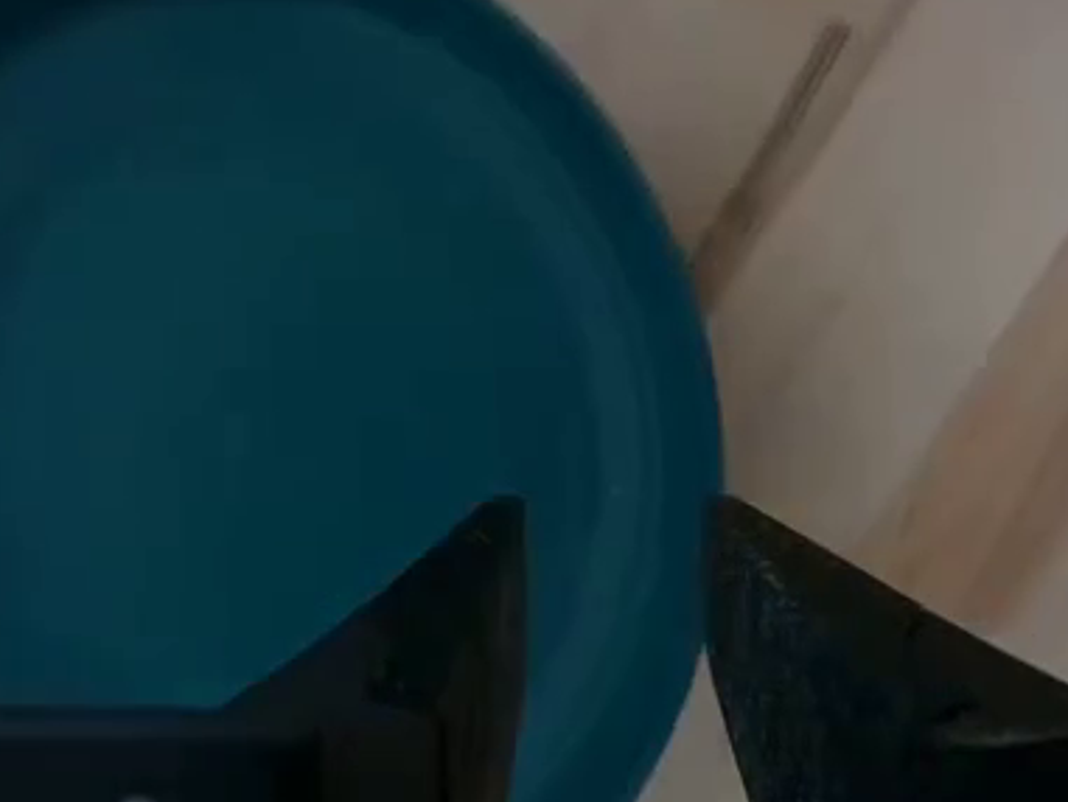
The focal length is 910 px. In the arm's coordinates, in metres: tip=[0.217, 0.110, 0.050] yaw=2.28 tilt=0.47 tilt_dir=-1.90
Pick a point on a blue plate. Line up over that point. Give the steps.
Blue plate: at (248, 121)
Going straight down, the gripper lands at: (684, 507)
Offset right in the picture: about -0.077 m
Offset up in the picture: about 0.071 m
Picture right, in the arm's axes = (cos(yaw), sin(yaw)) = (cos(2.28), sin(2.28)) = (-0.651, 0.759)
Picture up, in the arm's axes = (-sin(yaw), cos(yaw)) = (-0.759, -0.651)
Move = offset right * picture right + offset up * picture up = -0.077 * (-0.651, 0.759) + 0.071 * (-0.759, -0.651) = (-0.004, -0.105) m
Goal = tip + move = (0.217, 0.110) + (-0.004, -0.105) = (0.213, 0.005) m
Length of the move = sqrt((-0.004)^2 + (-0.105)^2) = 0.105 m
Lined up before the move (within 0.02 m)? 0.105 >= 0.02, so no
